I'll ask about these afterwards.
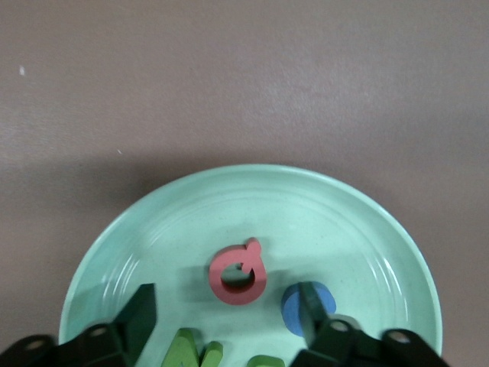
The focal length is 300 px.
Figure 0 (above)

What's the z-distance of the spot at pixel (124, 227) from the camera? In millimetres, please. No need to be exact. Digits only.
144
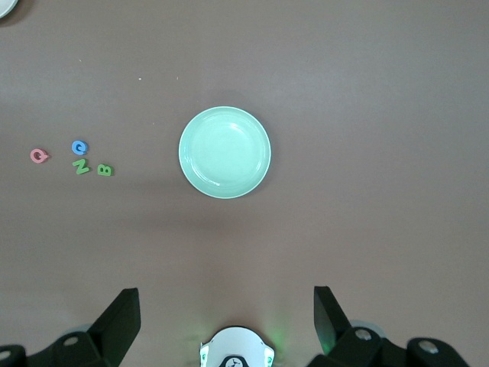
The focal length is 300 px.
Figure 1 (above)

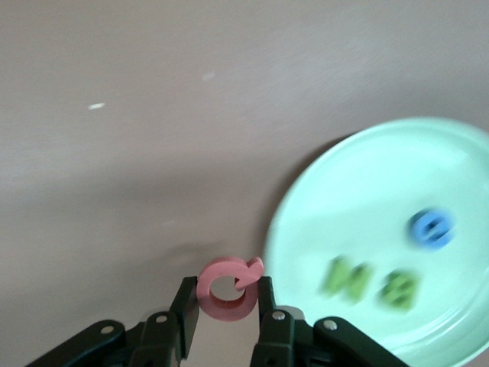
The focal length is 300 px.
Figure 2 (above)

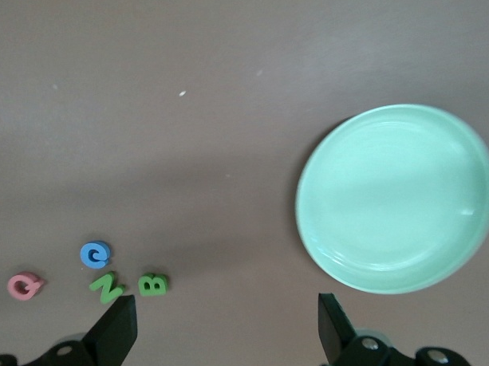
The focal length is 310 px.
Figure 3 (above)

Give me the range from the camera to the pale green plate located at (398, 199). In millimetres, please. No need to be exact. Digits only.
331
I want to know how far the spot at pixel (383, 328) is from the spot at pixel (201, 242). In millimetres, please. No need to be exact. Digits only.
243
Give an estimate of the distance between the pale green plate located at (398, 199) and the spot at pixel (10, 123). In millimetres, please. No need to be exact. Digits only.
427
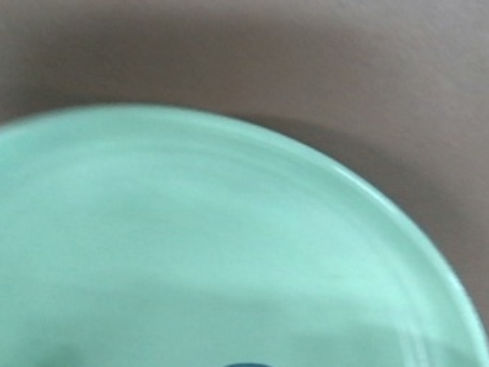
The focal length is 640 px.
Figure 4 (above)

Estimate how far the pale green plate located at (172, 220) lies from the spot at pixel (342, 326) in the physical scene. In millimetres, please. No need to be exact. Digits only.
61
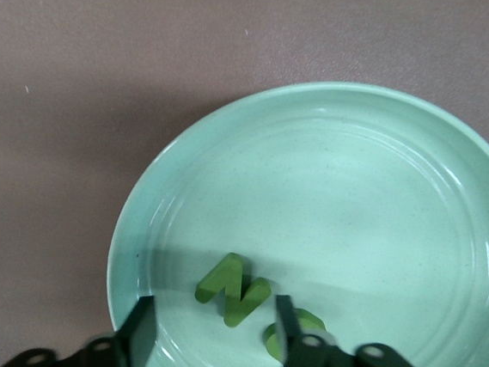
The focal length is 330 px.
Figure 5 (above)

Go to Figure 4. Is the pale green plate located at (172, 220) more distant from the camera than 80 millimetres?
Yes.
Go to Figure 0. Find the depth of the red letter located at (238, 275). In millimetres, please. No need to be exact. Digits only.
170
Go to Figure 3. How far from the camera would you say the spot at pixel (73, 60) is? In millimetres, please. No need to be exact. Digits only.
319
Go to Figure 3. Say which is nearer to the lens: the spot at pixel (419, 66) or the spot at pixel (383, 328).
spot at pixel (419, 66)
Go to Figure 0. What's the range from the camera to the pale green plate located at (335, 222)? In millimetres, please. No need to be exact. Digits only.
161
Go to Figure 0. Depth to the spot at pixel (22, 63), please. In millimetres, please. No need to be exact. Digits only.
153
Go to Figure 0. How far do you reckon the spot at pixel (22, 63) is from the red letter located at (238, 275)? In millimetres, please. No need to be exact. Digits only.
162
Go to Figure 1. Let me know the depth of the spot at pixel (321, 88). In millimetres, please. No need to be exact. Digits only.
628
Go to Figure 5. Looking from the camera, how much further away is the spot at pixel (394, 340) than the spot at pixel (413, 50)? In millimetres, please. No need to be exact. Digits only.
28
